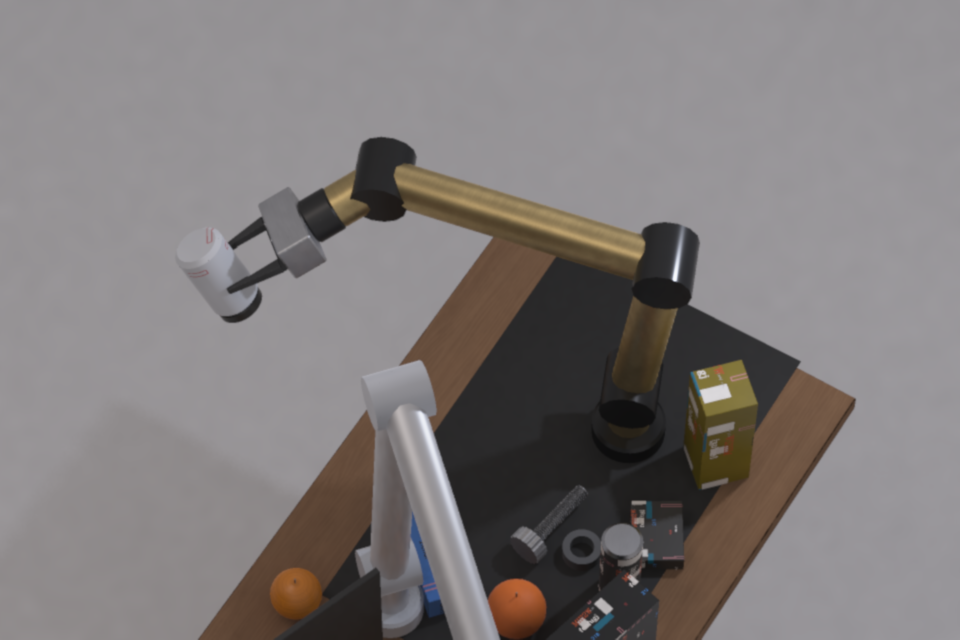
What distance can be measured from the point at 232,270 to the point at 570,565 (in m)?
0.585

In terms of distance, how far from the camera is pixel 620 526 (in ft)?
16.478

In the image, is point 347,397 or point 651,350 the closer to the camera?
point 651,350

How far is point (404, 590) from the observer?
503.1 centimetres

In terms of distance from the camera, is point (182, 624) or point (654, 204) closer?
point (182, 624)

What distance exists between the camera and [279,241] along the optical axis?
500.6cm

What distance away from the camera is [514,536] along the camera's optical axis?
5121 millimetres

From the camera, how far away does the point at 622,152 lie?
6561mm

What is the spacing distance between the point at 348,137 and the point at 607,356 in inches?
59.21

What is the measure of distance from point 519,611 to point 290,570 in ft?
0.985

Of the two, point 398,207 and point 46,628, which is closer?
point 398,207

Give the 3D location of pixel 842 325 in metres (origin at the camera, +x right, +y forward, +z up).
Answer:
(0.584, 6.390, -0.009)

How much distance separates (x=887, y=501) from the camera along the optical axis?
622.4cm

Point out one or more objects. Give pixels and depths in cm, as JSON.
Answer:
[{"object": "bolt", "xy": [535, 538], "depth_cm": 511.4}]

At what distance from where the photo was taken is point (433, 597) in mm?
5072

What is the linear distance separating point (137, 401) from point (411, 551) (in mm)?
1416

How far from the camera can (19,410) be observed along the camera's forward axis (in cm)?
630.7

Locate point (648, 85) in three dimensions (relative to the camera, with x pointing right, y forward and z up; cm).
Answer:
(28.2, 663.0, 39.2)
